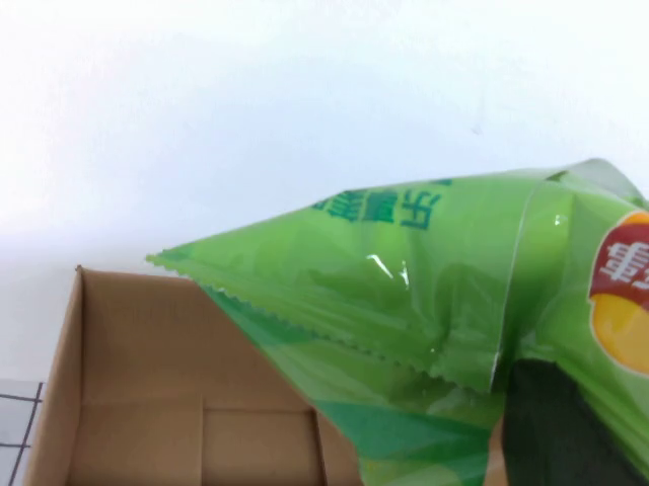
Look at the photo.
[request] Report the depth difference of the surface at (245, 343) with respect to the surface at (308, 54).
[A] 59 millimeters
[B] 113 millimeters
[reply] B
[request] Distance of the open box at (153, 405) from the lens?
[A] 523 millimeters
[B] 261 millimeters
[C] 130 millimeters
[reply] A
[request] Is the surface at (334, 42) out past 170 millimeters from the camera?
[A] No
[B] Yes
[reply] B
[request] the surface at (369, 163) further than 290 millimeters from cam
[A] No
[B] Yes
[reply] B
